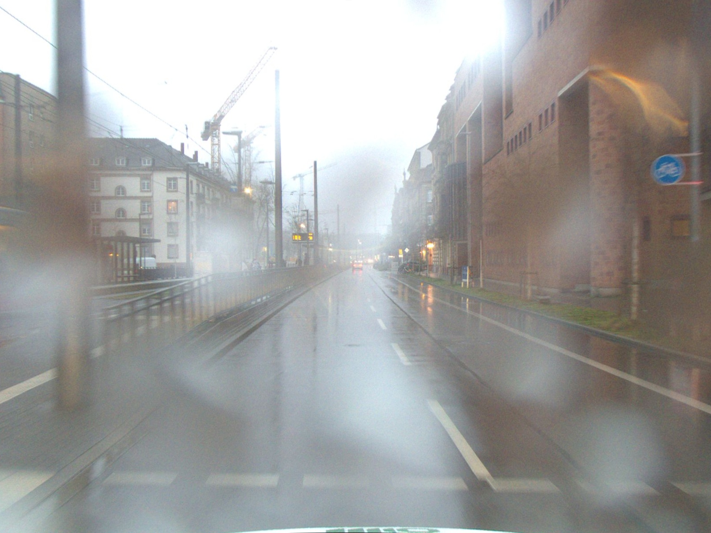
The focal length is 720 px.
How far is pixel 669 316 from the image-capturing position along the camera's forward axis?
14984mm

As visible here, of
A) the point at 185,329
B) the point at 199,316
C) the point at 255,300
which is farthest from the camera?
the point at 255,300

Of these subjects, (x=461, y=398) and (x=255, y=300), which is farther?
(x=255, y=300)

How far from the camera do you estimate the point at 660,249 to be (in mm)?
30575

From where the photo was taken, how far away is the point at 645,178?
17.2 m

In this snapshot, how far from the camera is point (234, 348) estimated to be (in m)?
13.0

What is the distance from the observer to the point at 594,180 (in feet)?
92.9

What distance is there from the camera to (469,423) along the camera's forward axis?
23.3 feet

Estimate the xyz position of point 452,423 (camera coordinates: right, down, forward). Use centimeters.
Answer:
(97, 149, 721)

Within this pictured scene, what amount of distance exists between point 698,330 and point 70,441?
12.7 metres

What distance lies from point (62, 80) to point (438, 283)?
162ft

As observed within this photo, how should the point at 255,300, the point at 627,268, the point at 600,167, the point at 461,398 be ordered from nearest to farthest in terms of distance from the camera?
the point at 461,398 → the point at 255,300 → the point at 600,167 → the point at 627,268

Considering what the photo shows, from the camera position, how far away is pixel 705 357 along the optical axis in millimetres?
12248

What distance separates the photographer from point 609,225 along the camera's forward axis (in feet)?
81.6

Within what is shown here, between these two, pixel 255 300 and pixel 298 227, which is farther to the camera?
pixel 298 227

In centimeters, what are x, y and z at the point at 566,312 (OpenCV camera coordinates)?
(685, 140, 2338)

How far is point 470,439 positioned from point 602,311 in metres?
16.9

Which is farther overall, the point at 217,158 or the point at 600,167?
the point at 600,167

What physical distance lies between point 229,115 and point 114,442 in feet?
46.0

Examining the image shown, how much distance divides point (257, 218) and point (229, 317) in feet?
14.8

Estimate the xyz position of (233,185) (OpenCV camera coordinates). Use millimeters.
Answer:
(-3336, -2117, 19556)

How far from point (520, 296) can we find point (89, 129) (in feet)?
69.2

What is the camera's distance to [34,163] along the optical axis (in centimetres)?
7537
